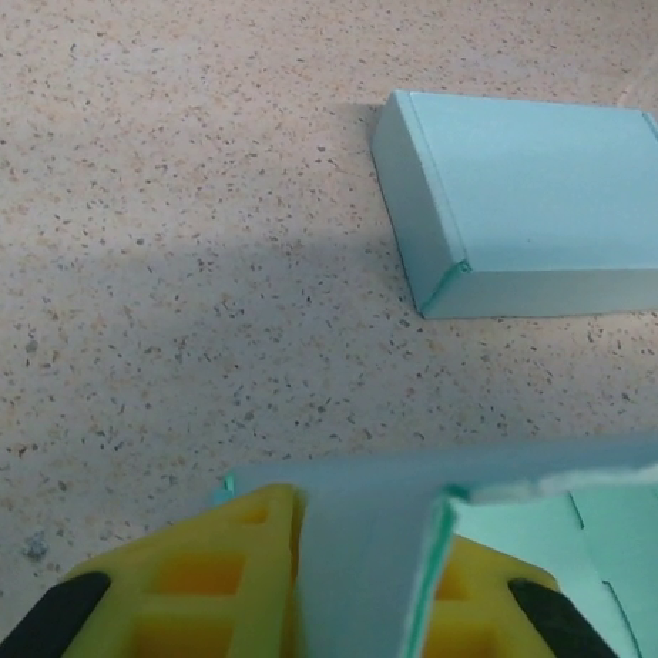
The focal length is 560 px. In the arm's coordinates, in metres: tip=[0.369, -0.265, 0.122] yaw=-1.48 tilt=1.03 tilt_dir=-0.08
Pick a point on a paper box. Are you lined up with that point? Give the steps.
Paper box: pixel (597, 512)
Going straight down, the gripper lands at: (224, 579)
Gap right in the picture: about 0.142 m
Gap up in the picture: about 0.026 m
Picture right, in the arm's axes = (cos(yaw), sin(yaw)) = (cos(-1.48), sin(-1.48)) = (0.091, -0.996)
Picture up, in the arm's axes = (-sin(yaw), cos(yaw)) = (0.996, 0.091)
Move = gap right * picture right + gap up * picture up = 0.142 * (0.091, -0.996) + 0.026 * (0.996, 0.091) = (0.039, -0.139) m
Target = tip + move = (0.369, -0.265) + (0.039, -0.139) = (0.408, -0.404) m
Length of the move = sqrt(0.039^2 + (-0.139)^2) = 0.144 m
Lined up (within 0.02 m)? 0.144 >= 0.02, so no
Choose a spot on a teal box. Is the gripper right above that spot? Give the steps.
Teal box: pixel (531, 208)
Going straight down, the gripper lands at: (224, 579)
Gap right in the picture: about 0.118 m
Gap up in the picture: about 0.148 m
Picture right, in the arm's axes = (cos(yaw), sin(yaw)) = (cos(-1.48), sin(-1.48)) = (0.091, -0.996)
Picture up, in the arm's axes = (-sin(yaw), cos(yaw)) = (0.996, 0.091)
Move = gap right * picture right + gap up * picture up = 0.118 * (0.091, -0.996) + 0.148 * (0.996, 0.091) = (0.158, -0.104) m
Target = tip + move = (0.369, -0.265) + (0.158, -0.104) = (0.527, -0.369) m
Length of the move = sqrt(0.158^2 + (-0.104)^2) = 0.189 m
Lined up (within 0.02 m)? 0.189 >= 0.02, so no
